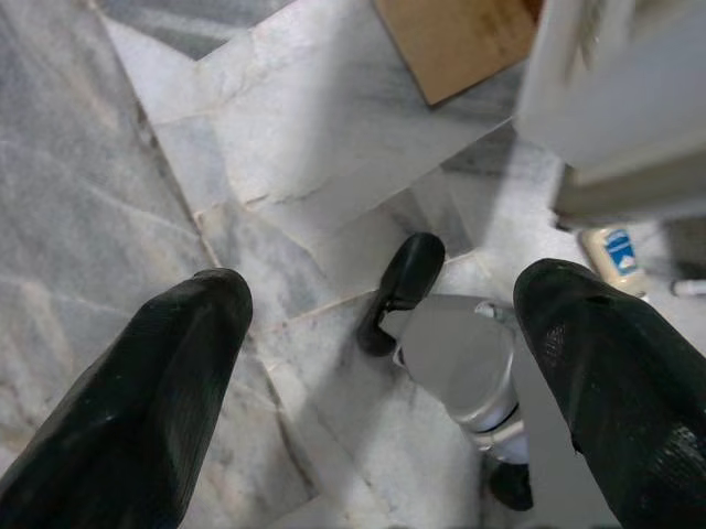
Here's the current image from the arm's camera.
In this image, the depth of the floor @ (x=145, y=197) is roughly 64 cm.
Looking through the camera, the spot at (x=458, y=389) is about 30 cm away.
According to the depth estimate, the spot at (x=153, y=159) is 64 cm from the camera.
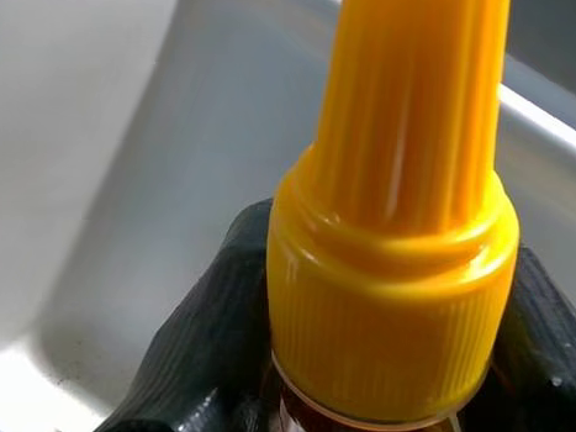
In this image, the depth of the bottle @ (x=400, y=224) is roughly 5 cm.
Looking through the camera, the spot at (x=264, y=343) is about 6 cm away.
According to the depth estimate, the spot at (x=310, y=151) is 6 cm from the camera.
